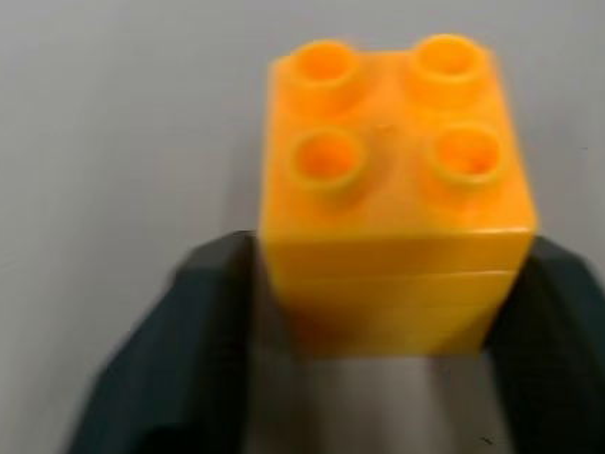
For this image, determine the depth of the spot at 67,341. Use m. 0.099 metres
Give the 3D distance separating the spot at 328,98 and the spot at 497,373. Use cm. 4.8 centimetres
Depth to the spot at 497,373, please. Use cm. 8.5 centimetres
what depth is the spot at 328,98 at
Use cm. 7.7 centimetres
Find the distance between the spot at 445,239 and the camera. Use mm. 69 millimetres
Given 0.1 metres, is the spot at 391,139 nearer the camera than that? yes
